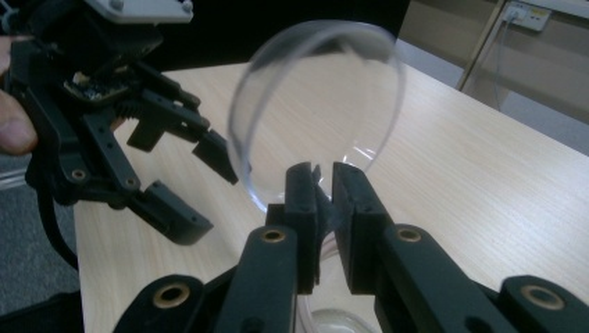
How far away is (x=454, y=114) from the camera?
0.48 meters

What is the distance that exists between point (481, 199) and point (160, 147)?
13.90 inches

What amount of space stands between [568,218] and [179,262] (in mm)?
387

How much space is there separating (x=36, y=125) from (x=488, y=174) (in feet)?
1.39

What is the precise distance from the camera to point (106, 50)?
0.503ft

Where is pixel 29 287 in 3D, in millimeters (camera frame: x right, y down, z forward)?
(-756, 349, 860)

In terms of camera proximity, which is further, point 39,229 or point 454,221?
point 39,229

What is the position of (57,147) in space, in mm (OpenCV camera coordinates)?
(-112, -9, 142)

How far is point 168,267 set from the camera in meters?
0.22

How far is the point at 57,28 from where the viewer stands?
0.14 metres

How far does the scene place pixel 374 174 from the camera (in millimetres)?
339

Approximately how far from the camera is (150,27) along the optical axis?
182mm

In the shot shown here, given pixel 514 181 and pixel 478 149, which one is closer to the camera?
pixel 514 181

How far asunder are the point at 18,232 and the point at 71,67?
46.39 inches

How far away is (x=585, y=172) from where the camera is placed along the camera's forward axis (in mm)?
388

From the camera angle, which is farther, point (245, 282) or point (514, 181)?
point (514, 181)

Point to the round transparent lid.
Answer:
(316, 113)

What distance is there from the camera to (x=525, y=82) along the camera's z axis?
143.5cm
